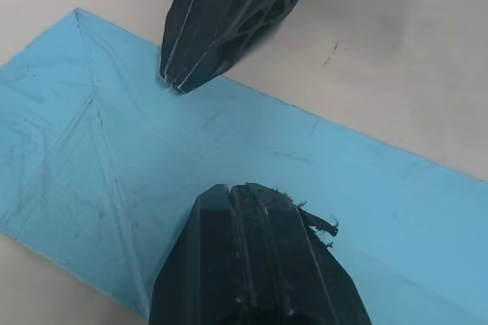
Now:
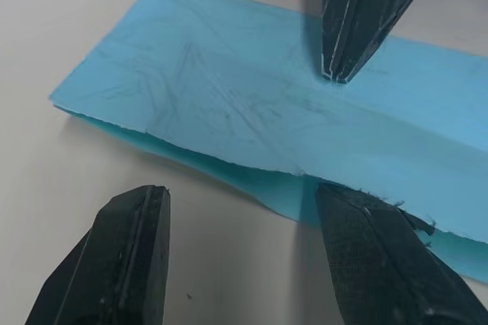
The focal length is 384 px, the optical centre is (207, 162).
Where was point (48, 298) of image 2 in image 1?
on the gripper
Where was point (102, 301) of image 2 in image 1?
on the gripper
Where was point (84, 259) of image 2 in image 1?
on the gripper
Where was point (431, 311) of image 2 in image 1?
on the gripper
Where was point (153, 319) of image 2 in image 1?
on the gripper
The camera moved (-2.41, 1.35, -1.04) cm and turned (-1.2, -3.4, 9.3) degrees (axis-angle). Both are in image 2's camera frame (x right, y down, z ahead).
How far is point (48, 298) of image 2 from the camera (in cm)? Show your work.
Same point in image 1: it moves with the camera, so can't triangulate
Depth ≈ 6.1 cm
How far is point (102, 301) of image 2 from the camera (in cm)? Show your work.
Same point in image 1: it moves with the camera, so can't triangulate
Depth ≈ 5.8 cm
